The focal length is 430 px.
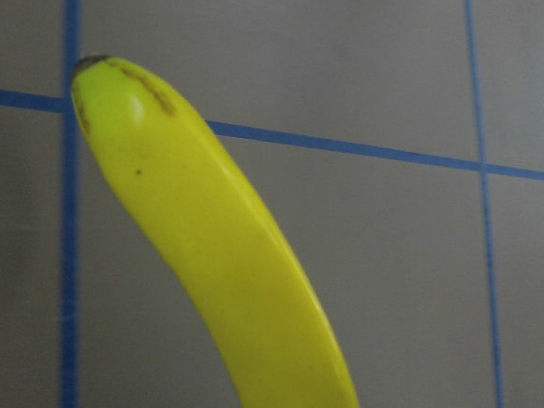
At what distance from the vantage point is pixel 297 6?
37.1 centimetres

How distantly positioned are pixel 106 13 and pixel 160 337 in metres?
0.229

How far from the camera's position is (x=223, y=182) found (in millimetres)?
125

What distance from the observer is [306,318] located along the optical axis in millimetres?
125

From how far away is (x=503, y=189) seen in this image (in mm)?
468

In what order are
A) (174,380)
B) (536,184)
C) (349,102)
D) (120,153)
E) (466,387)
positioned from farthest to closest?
(536,184), (466,387), (349,102), (174,380), (120,153)

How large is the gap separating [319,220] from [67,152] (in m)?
0.198

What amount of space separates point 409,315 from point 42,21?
37.2 centimetres

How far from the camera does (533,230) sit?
0.485 m

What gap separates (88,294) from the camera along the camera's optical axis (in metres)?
0.281

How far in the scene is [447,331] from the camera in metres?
0.415

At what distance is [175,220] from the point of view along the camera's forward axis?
4.80 inches

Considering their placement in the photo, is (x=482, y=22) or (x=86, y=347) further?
(x=482, y=22)

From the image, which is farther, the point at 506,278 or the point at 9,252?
the point at 506,278

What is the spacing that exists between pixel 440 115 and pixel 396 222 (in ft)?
0.411

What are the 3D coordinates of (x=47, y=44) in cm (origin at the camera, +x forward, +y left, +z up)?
(28.2, 14.8, 10.5)

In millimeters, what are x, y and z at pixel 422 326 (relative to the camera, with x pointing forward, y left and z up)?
(402, -139, -113)

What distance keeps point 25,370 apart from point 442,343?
1.136 feet

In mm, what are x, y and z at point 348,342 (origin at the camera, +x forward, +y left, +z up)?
(365, -65, -116)

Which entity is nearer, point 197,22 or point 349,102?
point 197,22

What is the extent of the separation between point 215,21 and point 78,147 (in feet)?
0.471

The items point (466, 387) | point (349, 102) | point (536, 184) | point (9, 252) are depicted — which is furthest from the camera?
point (536, 184)

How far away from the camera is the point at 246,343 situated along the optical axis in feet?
0.406
